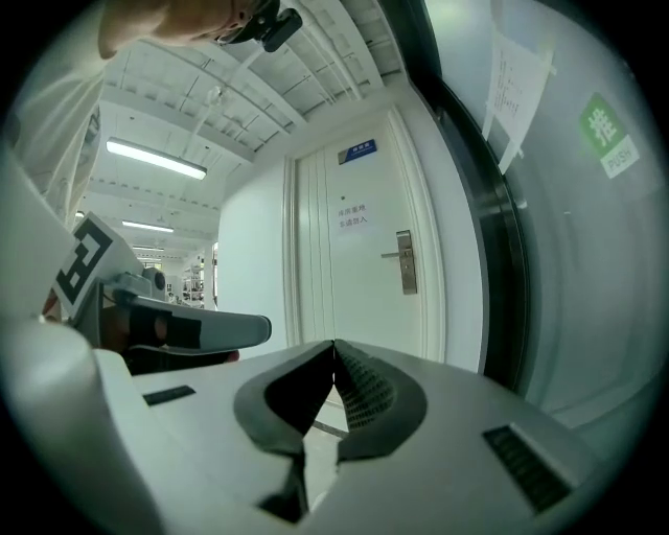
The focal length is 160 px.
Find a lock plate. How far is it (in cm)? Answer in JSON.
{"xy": [407, 261], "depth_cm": 78.0}
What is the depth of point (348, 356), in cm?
8.8
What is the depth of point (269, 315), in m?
1.261
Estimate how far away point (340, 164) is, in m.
1.066
